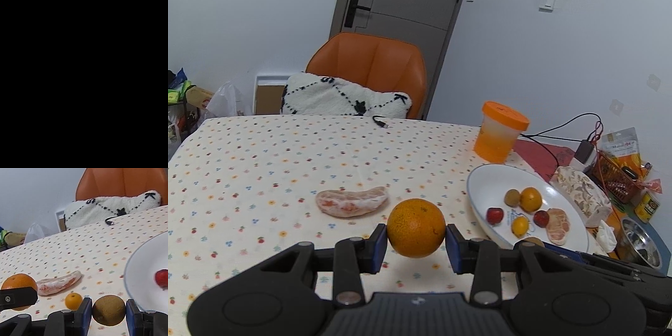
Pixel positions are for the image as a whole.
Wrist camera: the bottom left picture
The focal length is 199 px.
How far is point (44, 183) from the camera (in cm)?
162.7
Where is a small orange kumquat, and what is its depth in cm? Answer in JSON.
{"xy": [73, 300], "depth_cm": 25.2}
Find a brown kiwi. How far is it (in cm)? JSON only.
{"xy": [109, 309], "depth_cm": 12.1}
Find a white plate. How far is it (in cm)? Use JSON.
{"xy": [147, 249], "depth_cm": 28.2}
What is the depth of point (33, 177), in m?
1.60
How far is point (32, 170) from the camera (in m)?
1.57
